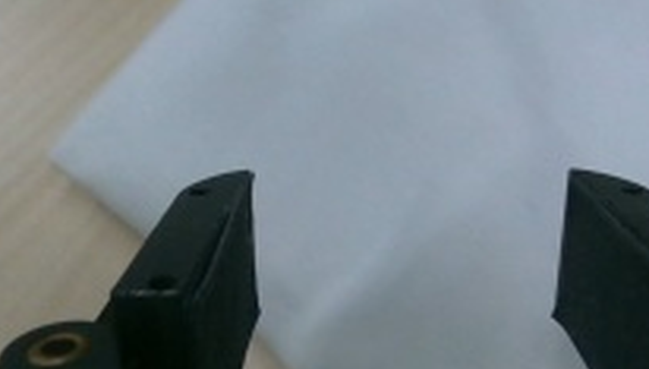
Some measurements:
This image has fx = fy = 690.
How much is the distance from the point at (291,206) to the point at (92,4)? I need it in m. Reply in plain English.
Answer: About 0.099 m, straight-line.
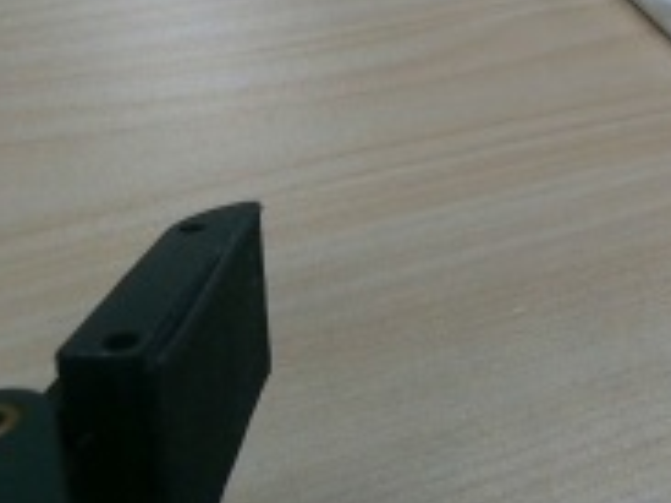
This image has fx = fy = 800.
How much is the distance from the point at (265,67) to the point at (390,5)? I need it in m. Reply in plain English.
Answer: About 0.042 m, straight-line.
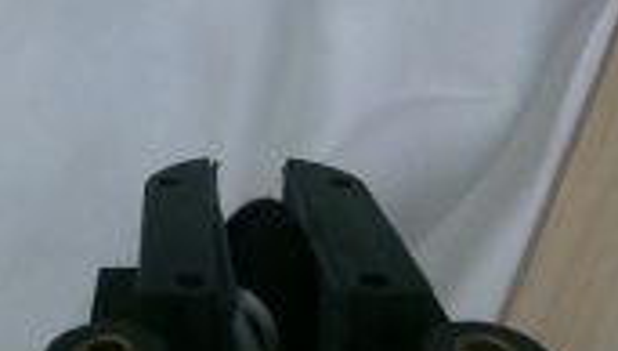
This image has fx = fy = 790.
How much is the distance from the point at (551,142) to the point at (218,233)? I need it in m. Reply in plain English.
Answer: About 0.092 m, straight-line.
